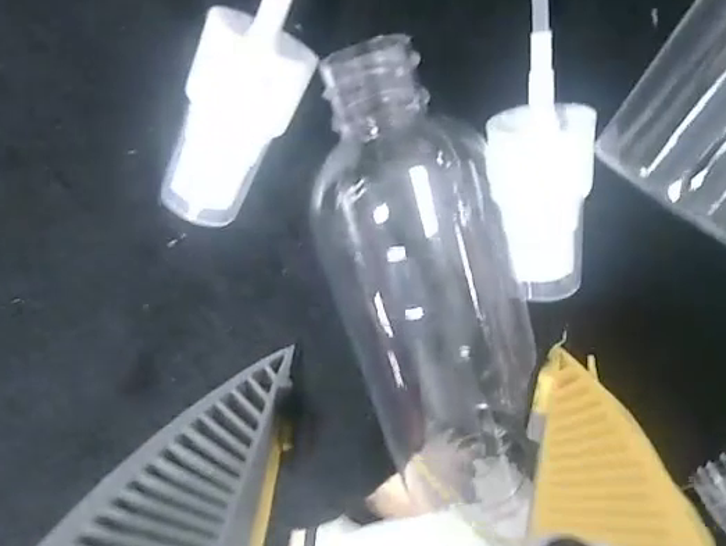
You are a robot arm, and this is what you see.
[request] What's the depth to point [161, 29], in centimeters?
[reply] Looks like 14.4 centimeters.
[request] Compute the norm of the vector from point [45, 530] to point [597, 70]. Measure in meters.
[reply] It's about 0.217 meters.
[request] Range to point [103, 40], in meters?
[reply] Maybe 0.145 meters.
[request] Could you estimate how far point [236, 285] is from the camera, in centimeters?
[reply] I'd estimate 17.1 centimeters.
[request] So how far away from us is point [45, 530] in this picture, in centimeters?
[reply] 21.0 centimeters from the camera.
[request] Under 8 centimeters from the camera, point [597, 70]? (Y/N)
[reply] N
